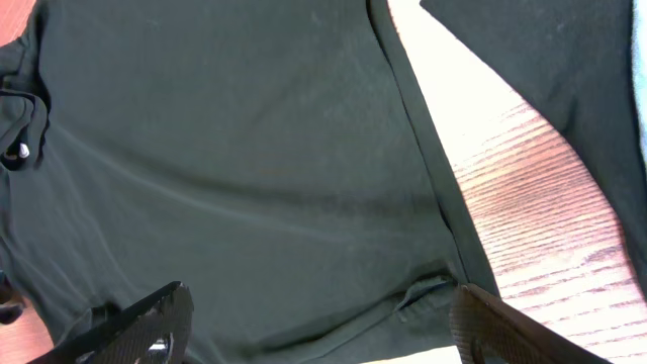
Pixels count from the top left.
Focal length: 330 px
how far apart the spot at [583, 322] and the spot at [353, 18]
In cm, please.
23.3 cm
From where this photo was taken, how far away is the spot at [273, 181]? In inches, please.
10.4 in
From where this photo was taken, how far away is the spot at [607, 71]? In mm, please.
159 mm
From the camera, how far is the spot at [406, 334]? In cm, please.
24.0 cm
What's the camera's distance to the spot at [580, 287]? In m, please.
0.189 m
